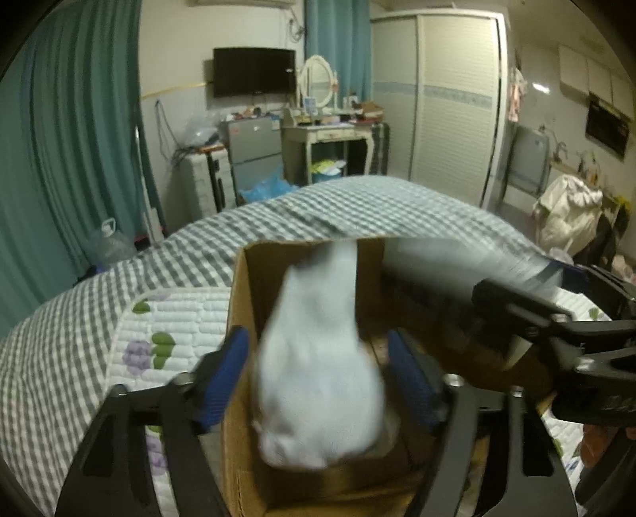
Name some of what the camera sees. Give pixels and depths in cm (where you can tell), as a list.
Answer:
- grey checked blanket [64, 338]
- tissue pack [457, 255]
- wall TV [254, 72]: 142.9 cm
- brown cardboard box [247, 357]
- white sock [322, 357]

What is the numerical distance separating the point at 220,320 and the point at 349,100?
251.0cm

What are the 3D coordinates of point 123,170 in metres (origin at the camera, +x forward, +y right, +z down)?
(1.291, -1.416, -0.716)

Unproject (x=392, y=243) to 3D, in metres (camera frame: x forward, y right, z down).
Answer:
(0.207, 0.067, -0.021)

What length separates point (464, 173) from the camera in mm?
1819

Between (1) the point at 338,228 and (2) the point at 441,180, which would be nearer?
(1) the point at 338,228

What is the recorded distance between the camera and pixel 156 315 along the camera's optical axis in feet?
0.79

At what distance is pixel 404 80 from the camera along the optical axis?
179.4cm

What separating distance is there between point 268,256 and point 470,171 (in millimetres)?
2283

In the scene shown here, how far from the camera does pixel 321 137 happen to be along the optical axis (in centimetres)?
173.0

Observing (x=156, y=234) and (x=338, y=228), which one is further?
(x=156, y=234)

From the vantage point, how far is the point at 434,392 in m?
0.06

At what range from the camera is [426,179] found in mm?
2189

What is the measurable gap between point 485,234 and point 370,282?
0.35m

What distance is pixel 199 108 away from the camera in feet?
4.57

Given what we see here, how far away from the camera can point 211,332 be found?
23.5 centimetres

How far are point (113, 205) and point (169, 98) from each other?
2.910 feet

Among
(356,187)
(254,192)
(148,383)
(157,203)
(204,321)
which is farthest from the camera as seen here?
(157,203)
